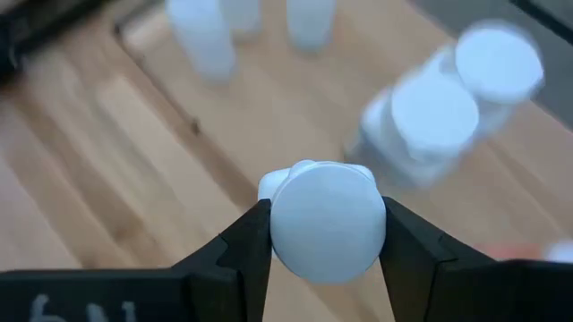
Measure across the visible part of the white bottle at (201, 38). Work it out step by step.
Physical size ~ 3.4 cm
Endpoints: (181, 46), (228, 29)
Apparent size = sqrt((228 - 181)**2 + (46 - 29)**2) = 50 px
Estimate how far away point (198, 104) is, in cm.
21.1
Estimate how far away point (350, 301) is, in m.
0.32
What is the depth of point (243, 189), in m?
0.35
